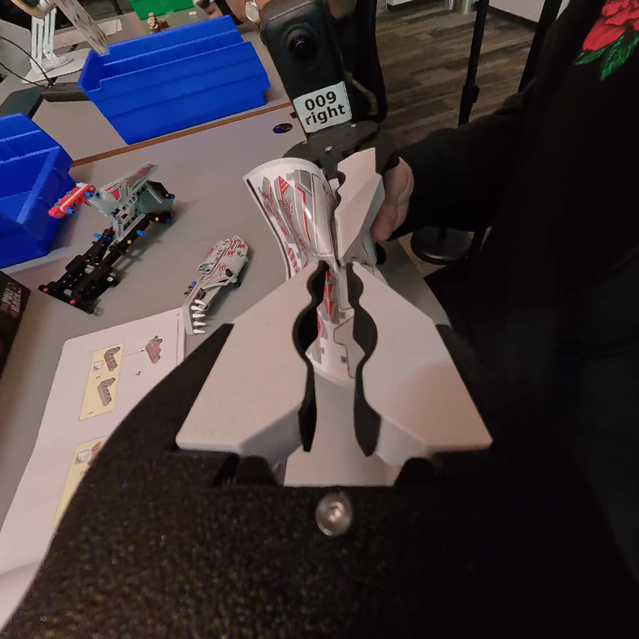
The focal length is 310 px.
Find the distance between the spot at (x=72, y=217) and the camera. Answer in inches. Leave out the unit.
18.7
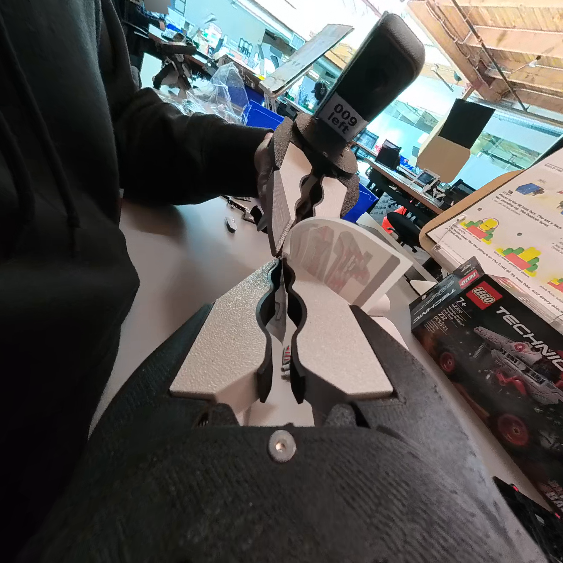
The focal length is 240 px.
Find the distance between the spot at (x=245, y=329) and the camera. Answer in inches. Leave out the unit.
3.3
